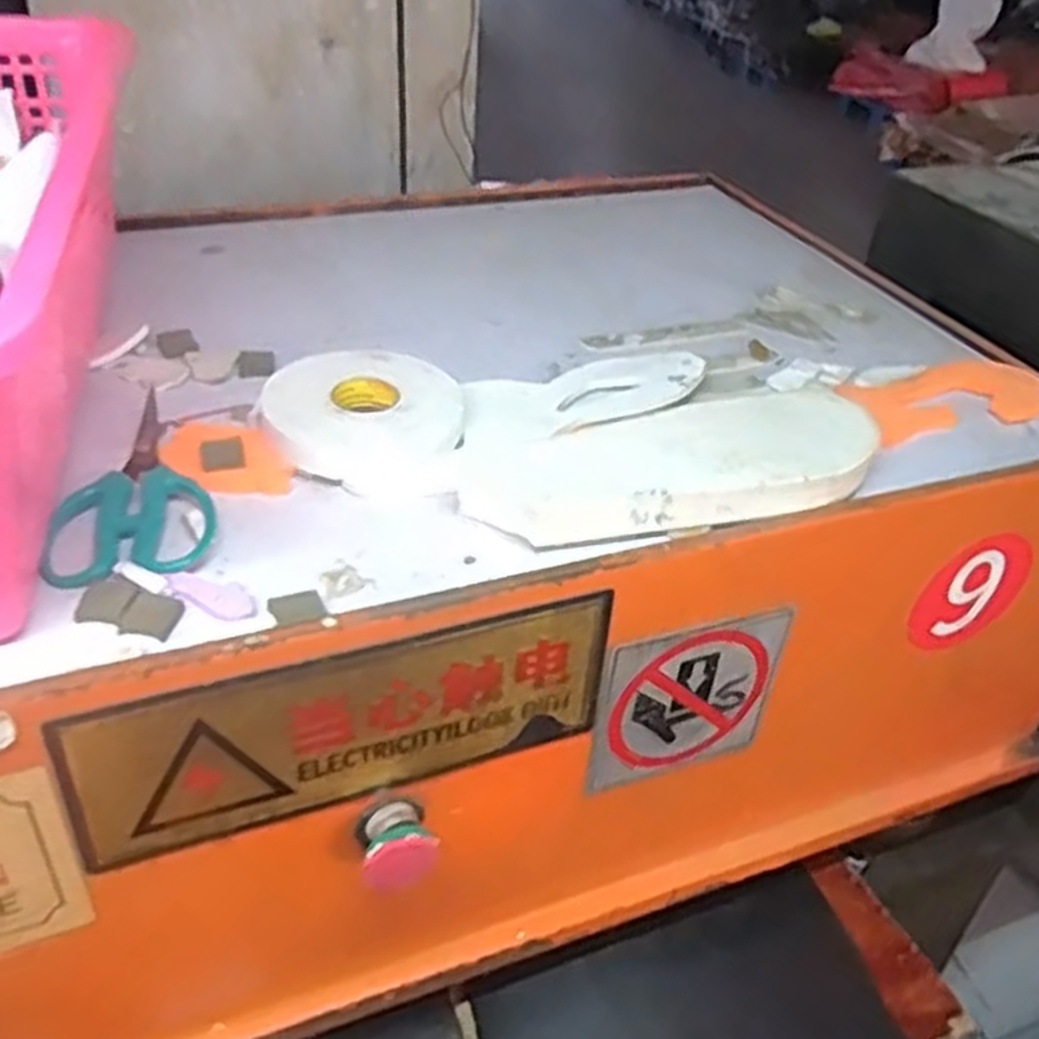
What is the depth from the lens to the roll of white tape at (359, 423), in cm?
62.4
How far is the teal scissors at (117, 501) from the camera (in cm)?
55.9
